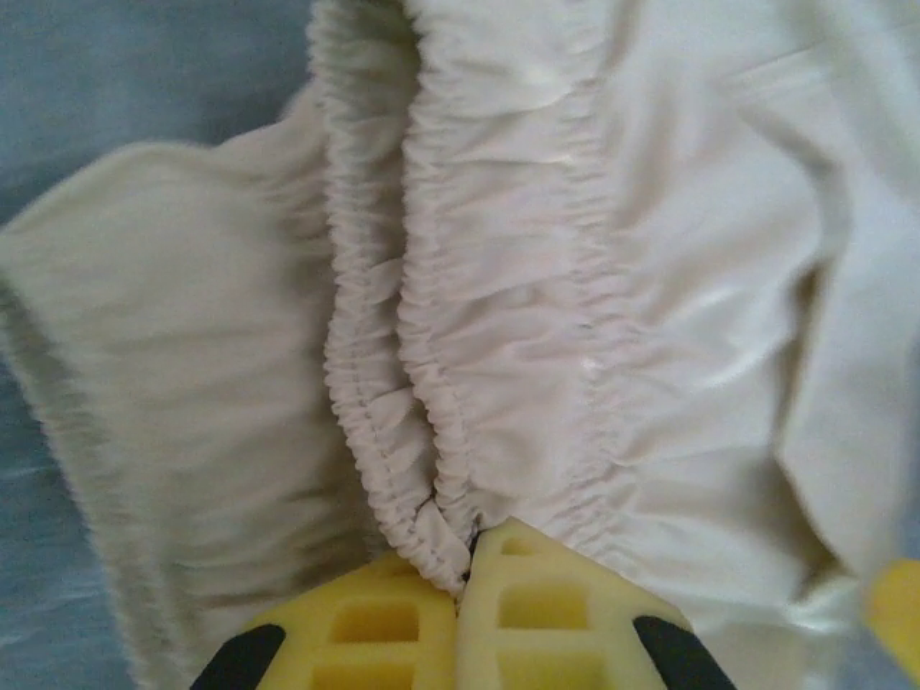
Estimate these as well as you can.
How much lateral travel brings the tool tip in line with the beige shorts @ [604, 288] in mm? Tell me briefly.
About 32 mm to the right, I think.
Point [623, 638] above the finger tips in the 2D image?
No.
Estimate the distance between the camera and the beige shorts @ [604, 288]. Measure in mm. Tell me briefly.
125 mm or so.
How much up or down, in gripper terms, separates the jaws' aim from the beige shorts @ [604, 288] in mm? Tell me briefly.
29 mm up in the tool frame.
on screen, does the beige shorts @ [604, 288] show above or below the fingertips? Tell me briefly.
In the photo, the beige shorts @ [604, 288] is above the fingertips.
